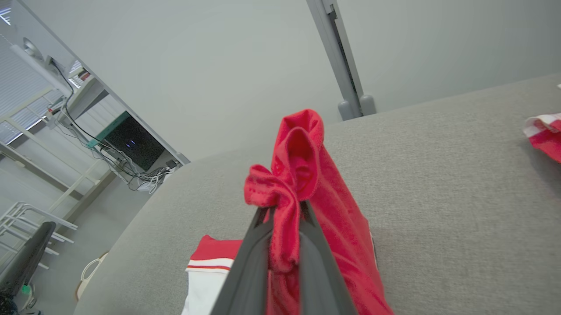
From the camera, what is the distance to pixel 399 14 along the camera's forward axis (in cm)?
48.8

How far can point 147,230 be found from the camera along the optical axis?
52.4 centimetres

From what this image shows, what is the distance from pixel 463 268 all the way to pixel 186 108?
1.008m

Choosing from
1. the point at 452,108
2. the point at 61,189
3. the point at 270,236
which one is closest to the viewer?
the point at 270,236

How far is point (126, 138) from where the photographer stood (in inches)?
71.57

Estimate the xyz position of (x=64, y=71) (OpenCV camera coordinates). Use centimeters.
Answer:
(-127.6, -61.6, 122.0)

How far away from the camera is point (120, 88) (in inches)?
37.55

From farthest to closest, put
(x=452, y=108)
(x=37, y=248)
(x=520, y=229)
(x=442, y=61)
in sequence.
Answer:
(x=442, y=61), (x=37, y=248), (x=452, y=108), (x=520, y=229)

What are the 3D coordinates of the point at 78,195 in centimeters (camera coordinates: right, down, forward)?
(-211.3, 21.3, 220.2)

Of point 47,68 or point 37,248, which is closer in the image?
point 37,248

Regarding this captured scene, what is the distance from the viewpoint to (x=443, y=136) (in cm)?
27.0

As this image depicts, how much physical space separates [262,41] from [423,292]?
0.702 m

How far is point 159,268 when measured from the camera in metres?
0.394

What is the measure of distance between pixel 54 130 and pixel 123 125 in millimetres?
989

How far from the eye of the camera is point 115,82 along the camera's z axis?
0.935m

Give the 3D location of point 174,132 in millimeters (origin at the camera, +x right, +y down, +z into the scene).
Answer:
(-530, -213, 1080)

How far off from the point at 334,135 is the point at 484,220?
25.4cm

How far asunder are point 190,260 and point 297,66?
1.973ft

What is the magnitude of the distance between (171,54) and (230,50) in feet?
0.791

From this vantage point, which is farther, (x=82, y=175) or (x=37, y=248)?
(x=82, y=175)

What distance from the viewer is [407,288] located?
0.182 m

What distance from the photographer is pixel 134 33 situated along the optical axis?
0.740m

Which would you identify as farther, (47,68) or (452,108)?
(47,68)
